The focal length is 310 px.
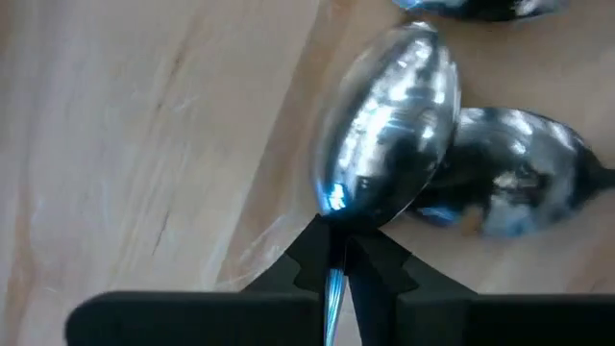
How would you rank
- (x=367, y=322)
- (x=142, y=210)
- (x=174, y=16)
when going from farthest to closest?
(x=142, y=210) → (x=174, y=16) → (x=367, y=322)

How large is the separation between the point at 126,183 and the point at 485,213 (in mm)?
124

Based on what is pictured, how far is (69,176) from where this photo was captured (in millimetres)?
120

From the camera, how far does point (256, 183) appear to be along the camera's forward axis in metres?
0.109

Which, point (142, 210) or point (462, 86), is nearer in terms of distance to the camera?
point (462, 86)

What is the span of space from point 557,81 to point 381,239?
0.066 m

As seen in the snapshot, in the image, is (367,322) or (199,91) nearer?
(367,322)

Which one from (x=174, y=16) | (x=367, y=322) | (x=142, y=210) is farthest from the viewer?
(x=142, y=210)

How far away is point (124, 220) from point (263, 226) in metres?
0.057

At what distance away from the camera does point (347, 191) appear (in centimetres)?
8.7

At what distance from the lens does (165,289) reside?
0.129 m

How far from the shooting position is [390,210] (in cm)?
8.7

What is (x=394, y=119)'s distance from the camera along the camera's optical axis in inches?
3.18

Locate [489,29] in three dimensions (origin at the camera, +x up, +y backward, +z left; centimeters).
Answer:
(4.0, -8.5, -5.0)

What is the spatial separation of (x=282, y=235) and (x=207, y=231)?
29mm

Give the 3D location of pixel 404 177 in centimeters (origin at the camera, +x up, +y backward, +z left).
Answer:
(0.0, -8.3, -2.5)

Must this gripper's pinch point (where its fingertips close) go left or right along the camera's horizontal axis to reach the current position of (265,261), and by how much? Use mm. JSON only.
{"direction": "left", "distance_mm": 27}

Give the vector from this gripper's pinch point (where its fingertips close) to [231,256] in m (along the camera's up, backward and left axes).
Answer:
(-0.012, -0.010, 0.040)

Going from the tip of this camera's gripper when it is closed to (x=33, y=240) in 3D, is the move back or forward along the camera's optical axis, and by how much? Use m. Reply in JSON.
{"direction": "forward", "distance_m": 0.023}

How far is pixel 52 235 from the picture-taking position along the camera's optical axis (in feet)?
0.427

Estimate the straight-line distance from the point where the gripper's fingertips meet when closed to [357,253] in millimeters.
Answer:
29

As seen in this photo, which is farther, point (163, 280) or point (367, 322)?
point (163, 280)

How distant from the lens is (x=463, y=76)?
0.089 meters

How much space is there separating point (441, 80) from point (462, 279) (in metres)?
0.069

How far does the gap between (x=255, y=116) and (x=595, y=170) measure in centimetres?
9.9

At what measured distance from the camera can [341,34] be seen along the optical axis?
0.299 ft

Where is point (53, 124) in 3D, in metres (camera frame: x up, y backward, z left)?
(0.019, -0.115, 0.096)
